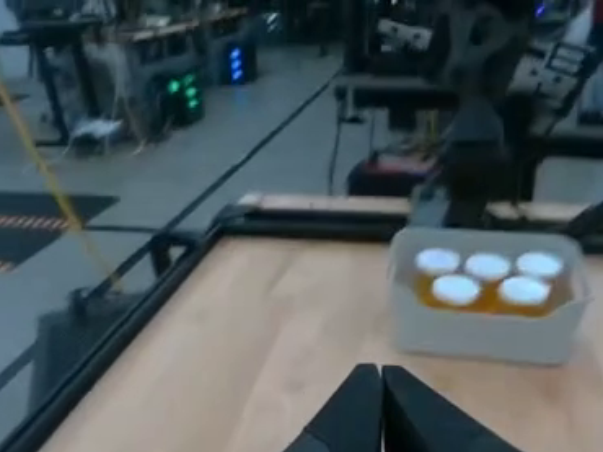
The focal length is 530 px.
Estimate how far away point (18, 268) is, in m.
2.588
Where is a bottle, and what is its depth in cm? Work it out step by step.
Pixel: (522, 291)
Edge pixels: (499, 294), (546, 298)
Span in the image = sqrt((546 - 499)^2 + (298 - 294)^2) = 47 px
True span ≈ 4.3 cm
Distance = focal length * true span / span in the image = 530 * 4.3 / 47 = 48.5 cm
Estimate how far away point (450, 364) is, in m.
0.525
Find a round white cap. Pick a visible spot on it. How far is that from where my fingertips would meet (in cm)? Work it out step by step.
Where the fingertips would meet: at (382, 390), depth ≈ 11.0 cm
Round white cap: at (453, 288), depth ≈ 51.7 cm
Ahead = object depth - fingertip depth = 51.7 - 11.0 = 40.7 cm
Right of the fingertips ≈ 10.8 cm
Down from the fingertips ≈ -2.9 cm
Straight-line distance = sqrt(ahead^2 + right^2 + down^2) = sqrt(40.7^2 + 10.8^2 + (-2.9)^2) = 42.2 cm
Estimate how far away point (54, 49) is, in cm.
398.4
